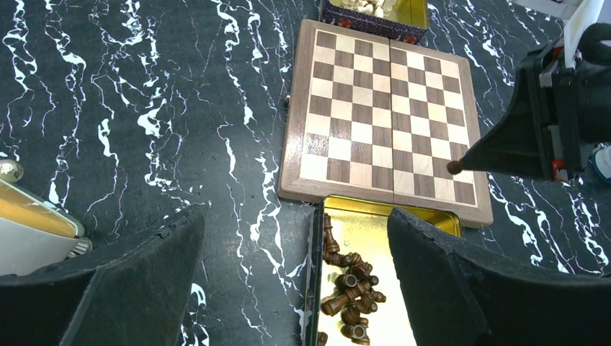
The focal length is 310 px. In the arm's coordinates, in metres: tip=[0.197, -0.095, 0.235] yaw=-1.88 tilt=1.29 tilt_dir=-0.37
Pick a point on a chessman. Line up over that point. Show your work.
Chessman: pixel (355, 300)
Going straight down, the gripper lands at: (256, 268)
Offset right in the image: about 0.106 m
Offset up in the image: about -0.034 m
Image right, in the arm's axes = (cos(yaw), sin(yaw)) = (cos(-1.88), sin(-1.88)) = (-0.304, -0.953)
Image up, in the arm's axes = (-sin(yaw), cos(yaw)) = (0.953, -0.304)
Move = offset right * image right + offset up * image up = 0.106 * (-0.304, -0.953) + (-0.034) * (0.953, -0.304) = (-0.065, -0.091) m
New position = tip + move = (0.197, -0.095) + (-0.065, -0.091) = (0.132, -0.186) m
Distance to move = sqrt((-0.065)^2 + (-0.091)^2) = 0.112 m
Lined up before the move (within 0.02 m)? 0.112 >= 0.02, so no
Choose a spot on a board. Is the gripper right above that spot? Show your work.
Board: pixel (382, 122)
Going straight down, the gripper lands at: (256, 268)
Offset right in the image: about 0.160 m
Offset up in the image: about 0.196 m
Image right, in the arm's axes = (cos(yaw), sin(yaw)) = (cos(-1.88), sin(-1.88)) = (-0.304, -0.953)
Image up, in the arm's axes = (-sin(yaw), cos(yaw)) = (0.953, -0.304)
Move = offset right * image right + offset up * image up = 0.160 * (-0.304, -0.953) + 0.196 * (0.953, -0.304) = (0.138, -0.212) m
New position = tip + move = (0.197, -0.095) + (0.138, -0.212) = (0.335, -0.307) m
Distance to move = sqrt(0.138^2 + (-0.212)^2) = 0.253 m
Lined up (within 0.02 m)? 0.253 >= 0.02, so no
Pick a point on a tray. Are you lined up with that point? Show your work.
Tray: pixel (359, 216)
Going straight down, the gripper lands at: (256, 268)
Offset right in the image: about 0.126 m
Offset up in the image: about 0.066 m
Image right, in the arm's axes = (cos(yaw), sin(yaw)) = (cos(-1.88), sin(-1.88)) = (-0.304, -0.953)
Image up, in the arm's axes = (-sin(yaw), cos(yaw)) = (0.953, -0.304)
Move = offset right * image right + offset up * image up = 0.126 * (-0.304, -0.953) + 0.066 * (0.953, -0.304) = (0.025, -0.140) m
New position = tip + move = (0.197, -0.095) + (0.025, -0.140) = (0.222, -0.235) m
Distance to move = sqrt(0.025^2 + (-0.140)^2) = 0.142 m
Lined up (within 0.02 m)? 0.142 >= 0.02, so no
